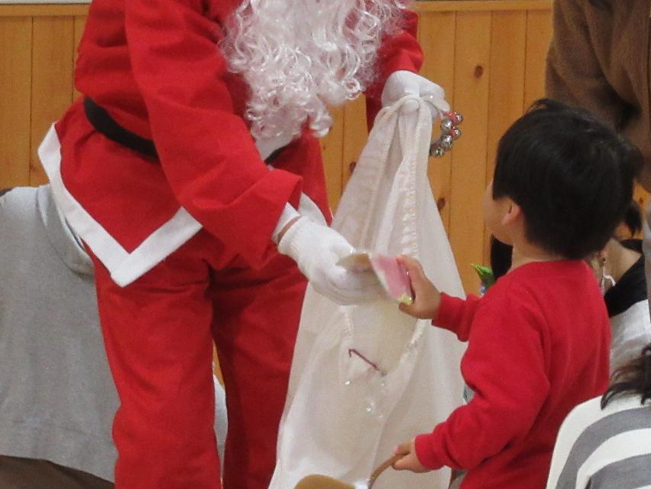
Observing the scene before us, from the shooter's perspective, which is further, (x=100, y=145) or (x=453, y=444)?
(x=100, y=145)

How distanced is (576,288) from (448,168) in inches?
218

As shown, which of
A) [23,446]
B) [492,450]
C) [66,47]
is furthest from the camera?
[66,47]

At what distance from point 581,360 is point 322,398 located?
2.18 feet

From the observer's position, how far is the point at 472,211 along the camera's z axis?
10.2 m

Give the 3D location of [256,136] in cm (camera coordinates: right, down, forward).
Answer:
(-10, -15, 530)

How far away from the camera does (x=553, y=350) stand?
453 cm

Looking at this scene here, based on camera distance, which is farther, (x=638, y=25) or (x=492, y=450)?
(x=638, y=25)

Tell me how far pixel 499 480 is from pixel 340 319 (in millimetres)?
602

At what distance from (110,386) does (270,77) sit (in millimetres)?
1766

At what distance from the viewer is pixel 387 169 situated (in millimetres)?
5353

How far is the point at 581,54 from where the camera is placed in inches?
215

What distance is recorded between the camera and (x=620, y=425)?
4.06 metres

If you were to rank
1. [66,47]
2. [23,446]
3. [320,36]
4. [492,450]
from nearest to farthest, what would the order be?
1. [492,450]
2. [320,36]
3. [23,446]
4. [66,47]

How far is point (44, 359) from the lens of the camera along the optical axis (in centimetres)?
681

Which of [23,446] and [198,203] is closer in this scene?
[198,203]

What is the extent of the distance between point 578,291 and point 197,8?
81 cm

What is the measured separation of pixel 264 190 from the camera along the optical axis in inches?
194

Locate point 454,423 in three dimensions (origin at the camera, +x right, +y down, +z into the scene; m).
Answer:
(0.15, 0.21, 4.42)

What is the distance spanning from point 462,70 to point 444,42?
0.12m

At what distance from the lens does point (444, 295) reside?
477 centimetres

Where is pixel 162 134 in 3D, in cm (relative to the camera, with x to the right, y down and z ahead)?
(-22, -15, 499)

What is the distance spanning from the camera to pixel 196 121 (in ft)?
16.2
